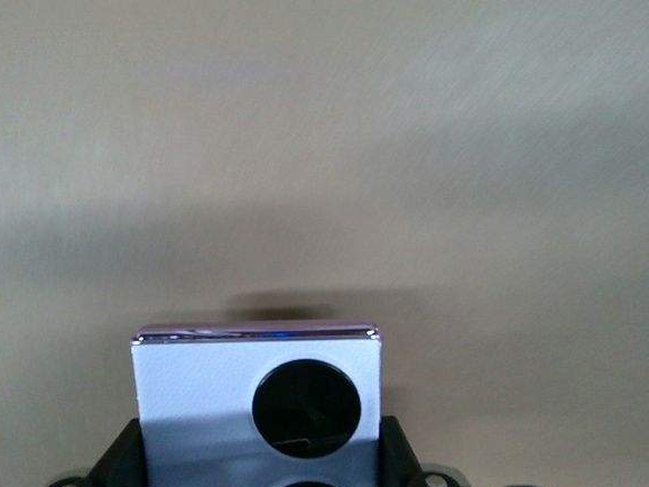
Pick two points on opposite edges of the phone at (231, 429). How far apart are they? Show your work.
Actual size ≈ 7.3 cm
Edge pixels: (141, 429), (378, 429)
Size in the image = 378 - 141 = 237 px
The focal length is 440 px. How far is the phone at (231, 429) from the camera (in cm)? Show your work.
Distance from the camera = focal length × actual size / size in the image = 440 × 7.3 / 237 = 13.6 cm
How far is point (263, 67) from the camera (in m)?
0.154
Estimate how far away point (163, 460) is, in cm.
13.5
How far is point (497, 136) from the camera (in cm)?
15.4
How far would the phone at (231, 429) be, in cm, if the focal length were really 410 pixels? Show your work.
Distance from the camera = focal length × actual size / size in the image = 410 × 7.3 / 237 = 12.6 cm
